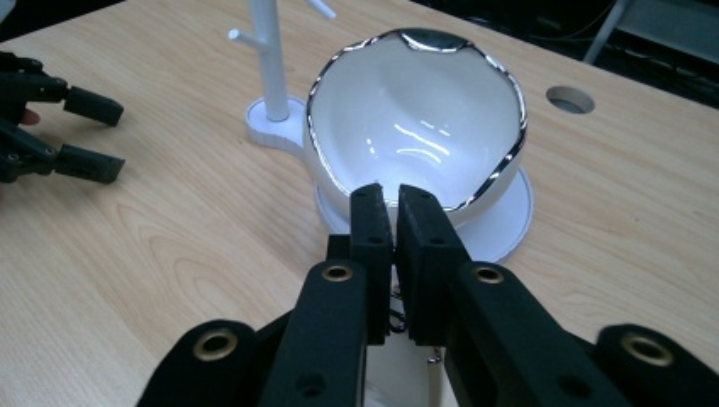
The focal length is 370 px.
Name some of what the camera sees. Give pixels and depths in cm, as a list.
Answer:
- white bowl (414, 128): 27.5 cm

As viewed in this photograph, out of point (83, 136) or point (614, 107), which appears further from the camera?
point (614, 107)

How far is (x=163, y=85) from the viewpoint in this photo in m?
0.378

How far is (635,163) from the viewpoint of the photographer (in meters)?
0.330

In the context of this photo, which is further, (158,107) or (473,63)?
(158,107)

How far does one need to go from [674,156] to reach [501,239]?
0.220 meters

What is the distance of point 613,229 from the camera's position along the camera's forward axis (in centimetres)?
28.3

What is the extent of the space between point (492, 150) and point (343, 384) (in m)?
0.222

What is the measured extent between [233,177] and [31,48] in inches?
12.81

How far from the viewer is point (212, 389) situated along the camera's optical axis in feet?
0.163

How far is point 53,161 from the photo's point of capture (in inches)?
9.95

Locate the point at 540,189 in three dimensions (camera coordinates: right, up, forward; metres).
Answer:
(0.151, 0.012, 0.305)

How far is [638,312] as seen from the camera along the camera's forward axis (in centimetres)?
24.1

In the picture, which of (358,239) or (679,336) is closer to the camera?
(358,239)

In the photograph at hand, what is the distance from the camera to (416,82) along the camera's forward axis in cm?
26.3

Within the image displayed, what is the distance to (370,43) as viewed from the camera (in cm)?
23.3

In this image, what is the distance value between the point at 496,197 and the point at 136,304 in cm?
23.1

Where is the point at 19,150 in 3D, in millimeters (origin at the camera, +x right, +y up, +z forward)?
(-226, 35, 244)
